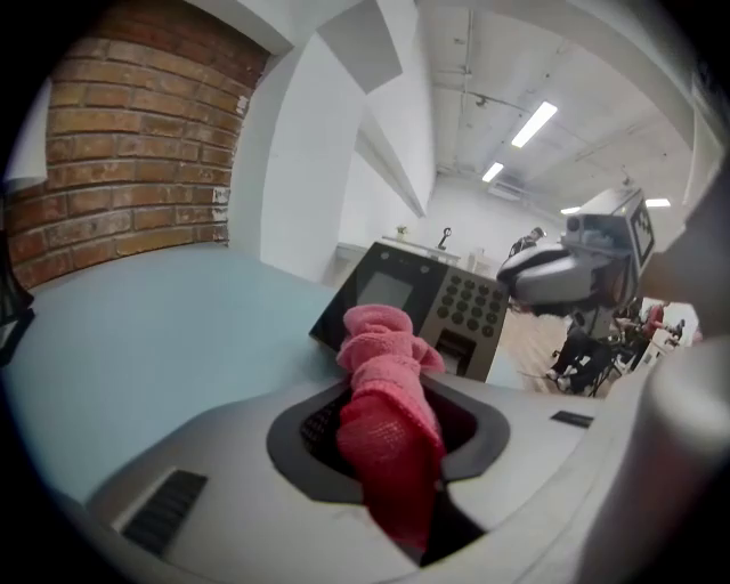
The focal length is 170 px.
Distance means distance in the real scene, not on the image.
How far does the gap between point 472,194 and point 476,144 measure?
1.475 m

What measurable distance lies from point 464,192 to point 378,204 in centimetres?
369.4

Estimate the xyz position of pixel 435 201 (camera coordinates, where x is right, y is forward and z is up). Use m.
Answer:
(1.632, 4.154, 2.326)

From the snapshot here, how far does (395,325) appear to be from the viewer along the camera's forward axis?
0.105 metres

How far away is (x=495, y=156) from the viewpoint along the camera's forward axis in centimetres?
267.6

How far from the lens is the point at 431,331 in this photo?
0.434 ft

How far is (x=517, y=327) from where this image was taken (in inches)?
80.33

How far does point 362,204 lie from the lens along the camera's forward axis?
1.325m

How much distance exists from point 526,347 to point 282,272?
247.9 centimetres

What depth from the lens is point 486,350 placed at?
115 mm

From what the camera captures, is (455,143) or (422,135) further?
(455,143)

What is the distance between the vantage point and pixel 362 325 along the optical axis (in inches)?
4.22

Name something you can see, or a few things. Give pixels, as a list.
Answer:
- cloth (386, 392)

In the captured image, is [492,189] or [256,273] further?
[492,189]

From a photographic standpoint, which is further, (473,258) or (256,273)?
(473,258)

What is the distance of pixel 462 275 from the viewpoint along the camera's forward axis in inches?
5.84

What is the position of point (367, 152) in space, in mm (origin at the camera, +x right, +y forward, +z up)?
(-45, 1089, 1022)

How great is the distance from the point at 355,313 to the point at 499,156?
4619 mm
